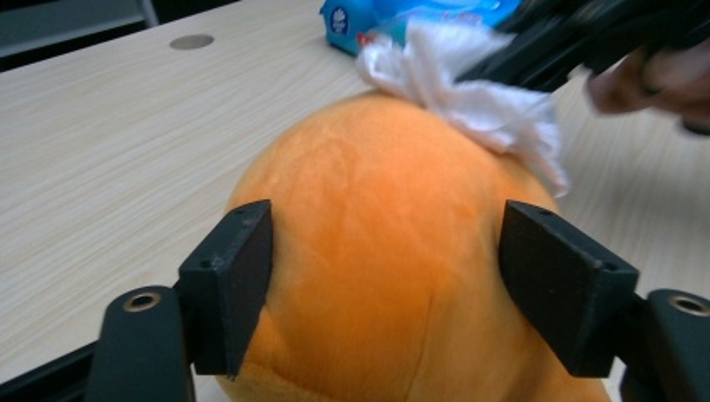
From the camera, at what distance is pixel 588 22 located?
0.365ft

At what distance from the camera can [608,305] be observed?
6.5cm

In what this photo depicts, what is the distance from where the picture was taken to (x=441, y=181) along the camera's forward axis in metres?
0.090

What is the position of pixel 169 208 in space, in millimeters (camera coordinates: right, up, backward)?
(-111, -5, -220)

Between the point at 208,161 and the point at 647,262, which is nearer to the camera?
the point at 647,262

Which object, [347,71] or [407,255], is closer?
[407,255]

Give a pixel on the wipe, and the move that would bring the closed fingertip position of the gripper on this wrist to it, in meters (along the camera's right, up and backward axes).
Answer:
[468,92], offset (0.026, 0.041, -0.002)

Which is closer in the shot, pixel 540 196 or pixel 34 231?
pixel 540 196

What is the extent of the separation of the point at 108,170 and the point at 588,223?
1.014 ft

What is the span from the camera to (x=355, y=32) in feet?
1.163

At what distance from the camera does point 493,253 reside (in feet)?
0.300

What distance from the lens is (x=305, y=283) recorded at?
0.087 metres

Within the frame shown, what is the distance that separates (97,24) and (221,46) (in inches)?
64.02

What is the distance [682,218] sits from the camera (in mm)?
213

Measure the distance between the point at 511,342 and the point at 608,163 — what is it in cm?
22.7

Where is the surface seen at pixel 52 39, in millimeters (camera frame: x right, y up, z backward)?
(-1238, 664, -1483)

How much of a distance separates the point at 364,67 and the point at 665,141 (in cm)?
28.1

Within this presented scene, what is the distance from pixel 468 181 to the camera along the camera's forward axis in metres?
0.092
